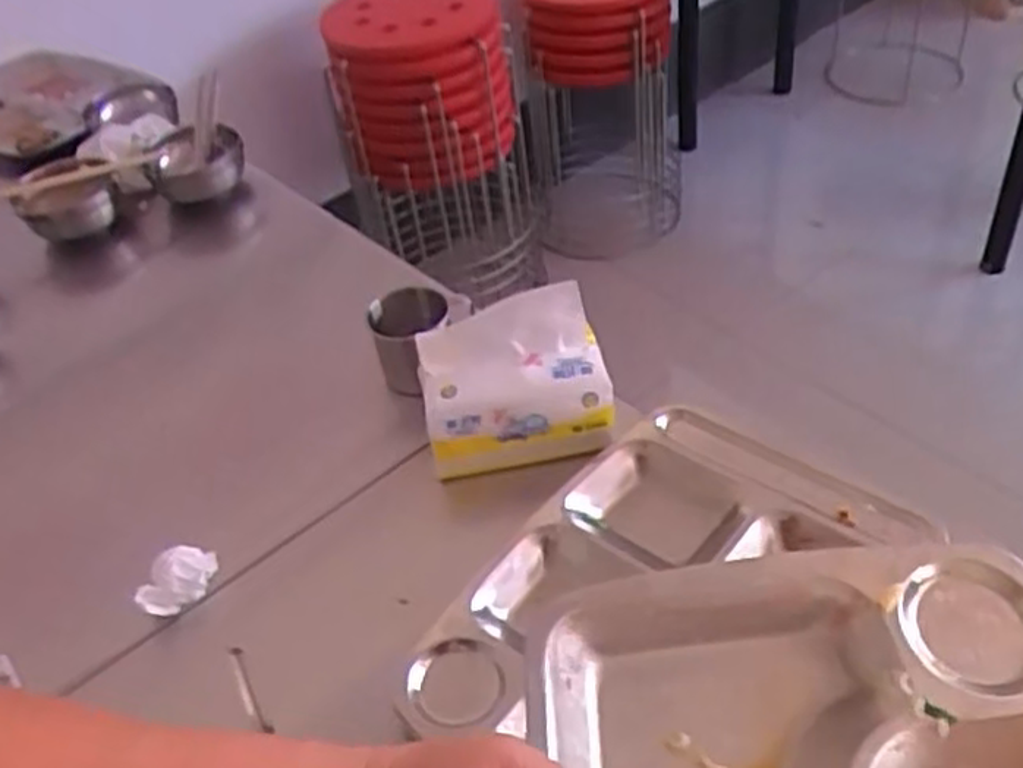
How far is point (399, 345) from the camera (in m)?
0.81
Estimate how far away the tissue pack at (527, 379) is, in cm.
76.0
